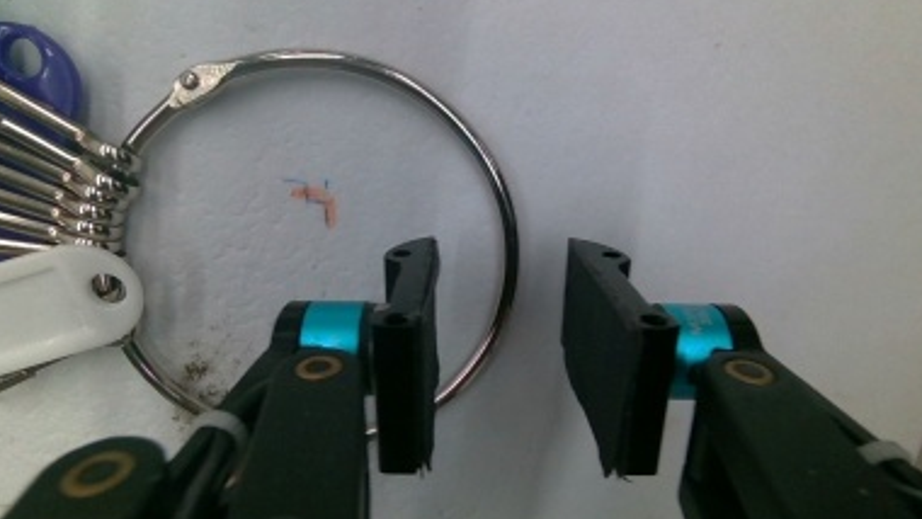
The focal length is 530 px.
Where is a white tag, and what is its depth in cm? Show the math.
Position in the image: (25, 314)
Opposite edges: (16, 257), (47, 359)
Apparent size = sqrt((47 - 16)^2 + (359 - 257)^2) = 107 px
Real size ≈ 2.2 cm
Depth = focal length * real size / apparent size = 530 * 2.2 / 107 = 10.9 cm
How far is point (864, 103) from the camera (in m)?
0.104
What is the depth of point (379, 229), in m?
0.111
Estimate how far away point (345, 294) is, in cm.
11.5
